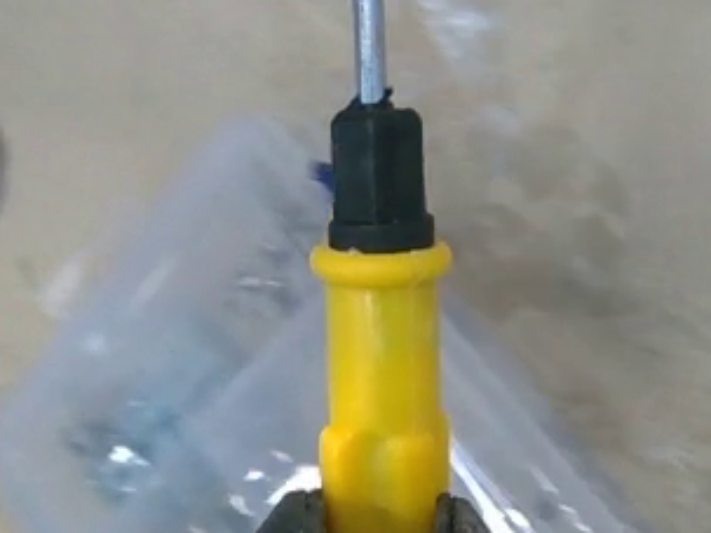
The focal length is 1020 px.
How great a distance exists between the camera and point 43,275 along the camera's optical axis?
34.0 cm

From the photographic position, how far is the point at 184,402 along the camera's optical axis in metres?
0.295

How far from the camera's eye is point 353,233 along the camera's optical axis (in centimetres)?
13.3

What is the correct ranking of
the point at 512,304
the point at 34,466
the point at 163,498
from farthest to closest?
the point at 34,466
the point at 163,498
the point at 512,304

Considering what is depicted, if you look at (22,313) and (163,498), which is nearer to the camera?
(163,498)

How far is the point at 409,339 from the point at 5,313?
24.8cm

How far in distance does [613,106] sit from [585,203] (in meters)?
0.024

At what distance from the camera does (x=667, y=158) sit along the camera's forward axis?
0.783 ft

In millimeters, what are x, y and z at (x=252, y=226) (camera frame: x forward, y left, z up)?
(264, 26, 10)

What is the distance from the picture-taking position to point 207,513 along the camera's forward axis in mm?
272

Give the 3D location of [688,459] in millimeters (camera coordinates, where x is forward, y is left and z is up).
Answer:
(233, -78, -45)

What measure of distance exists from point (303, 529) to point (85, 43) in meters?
0.249

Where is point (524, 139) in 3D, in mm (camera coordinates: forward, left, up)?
(257, -43, 31)

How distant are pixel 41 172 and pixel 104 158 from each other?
0.093ft

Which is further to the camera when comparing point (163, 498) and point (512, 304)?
point (163, 498)

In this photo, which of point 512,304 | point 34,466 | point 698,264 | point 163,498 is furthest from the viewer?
point 34,466

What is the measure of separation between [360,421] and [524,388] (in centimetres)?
12.5

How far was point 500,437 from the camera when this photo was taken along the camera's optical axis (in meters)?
0.214

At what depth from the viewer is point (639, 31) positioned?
24.4cm

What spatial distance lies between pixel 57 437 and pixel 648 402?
0.191 metres

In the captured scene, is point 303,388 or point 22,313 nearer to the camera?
point 303,388

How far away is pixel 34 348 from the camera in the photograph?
342 millimetres

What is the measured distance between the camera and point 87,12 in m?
0.334
